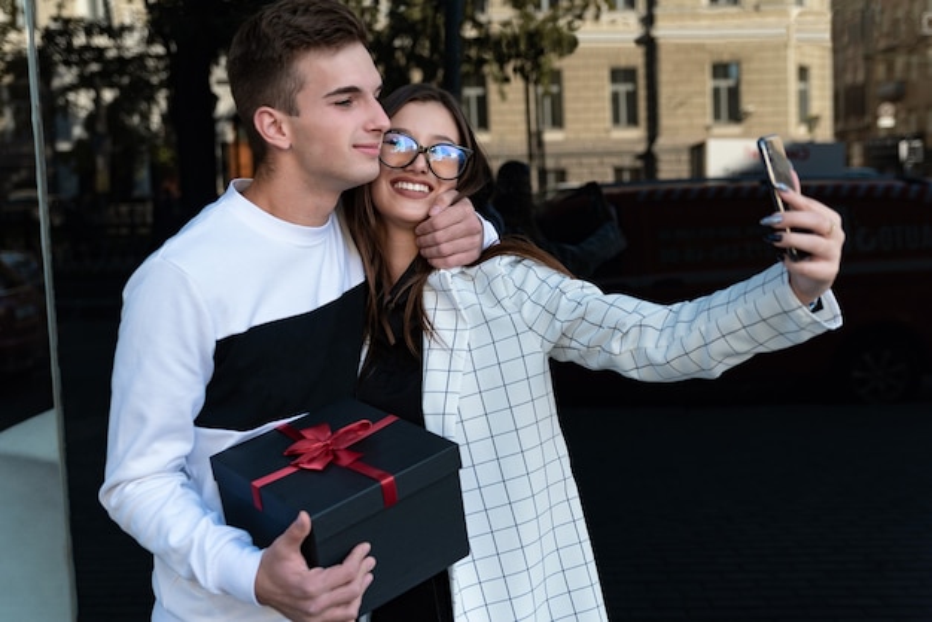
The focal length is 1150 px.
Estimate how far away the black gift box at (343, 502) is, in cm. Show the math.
Edge pixels: (220, 502), (463, 503)
Physical size ≈ 31.5 cm
Apparent size = sqrt((463 - 220)^2 + (503 - 502)^2) = 243 px
Depth = focal length * physical size / apparent size = 1150 * 31.5 / 243 = 149.1 cm
